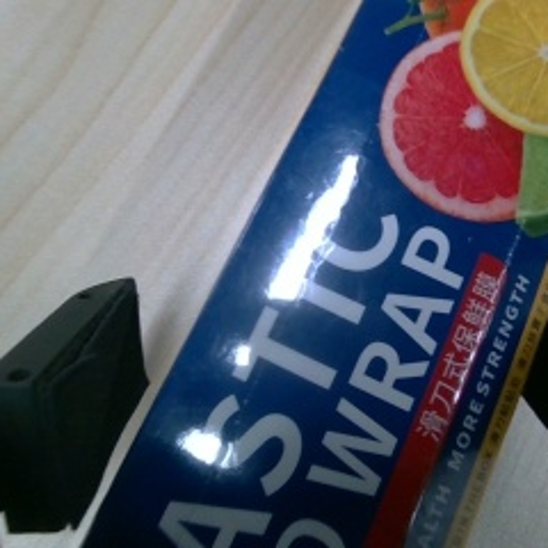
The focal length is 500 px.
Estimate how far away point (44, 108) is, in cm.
12.8
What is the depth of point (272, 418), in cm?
7.1
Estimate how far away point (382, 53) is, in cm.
8.3
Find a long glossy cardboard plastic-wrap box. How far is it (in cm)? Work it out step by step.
Pixel: (325, 425)
Edges: (248, 226), (537, 333)
Span in pixels = √((537 - 248)² + (333 - 226)²) = 308 px
Actual span ≈ 4.7 cm
Distance from the camera = focal length × actual span / span in pixels = 500 × 4.7 / 308 = 7.6 cm
